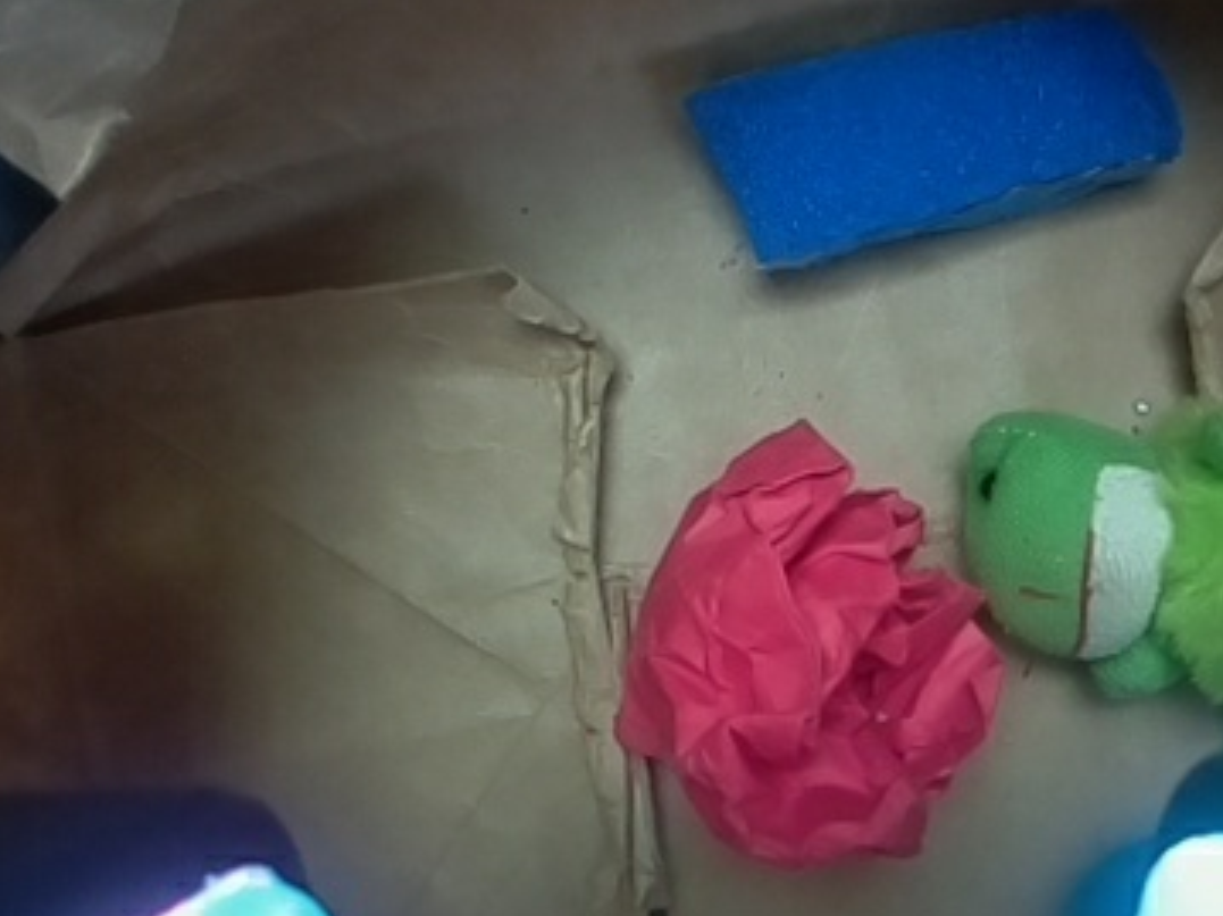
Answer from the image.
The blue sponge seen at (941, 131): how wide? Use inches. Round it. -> 1 inch.
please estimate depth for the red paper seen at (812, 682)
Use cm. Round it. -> 14 centimetres.
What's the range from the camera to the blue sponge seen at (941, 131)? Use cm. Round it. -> 17 centimetres.
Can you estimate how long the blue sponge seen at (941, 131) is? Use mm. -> 68 millimetres.
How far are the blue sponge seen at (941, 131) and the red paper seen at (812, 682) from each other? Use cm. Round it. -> 8 centimetres.
